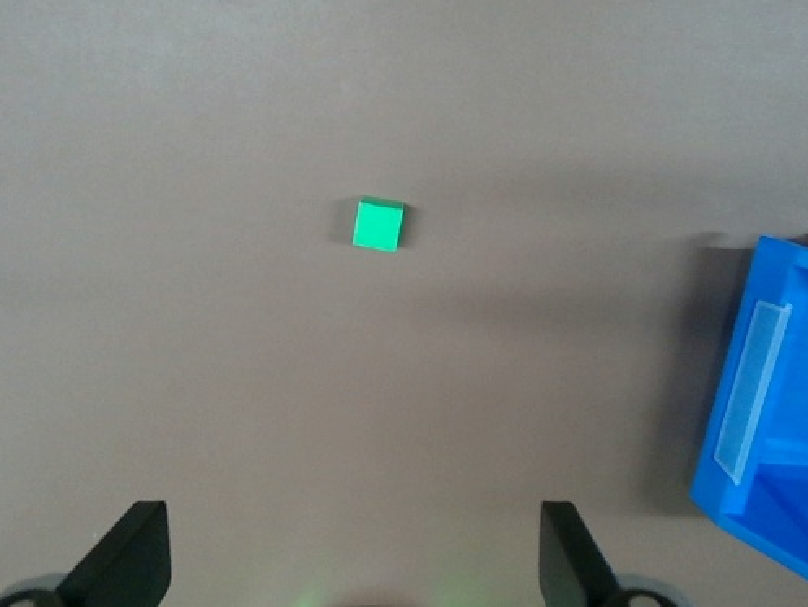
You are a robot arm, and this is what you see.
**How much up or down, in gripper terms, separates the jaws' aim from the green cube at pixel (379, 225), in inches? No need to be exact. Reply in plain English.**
Approximately 4 inches up.

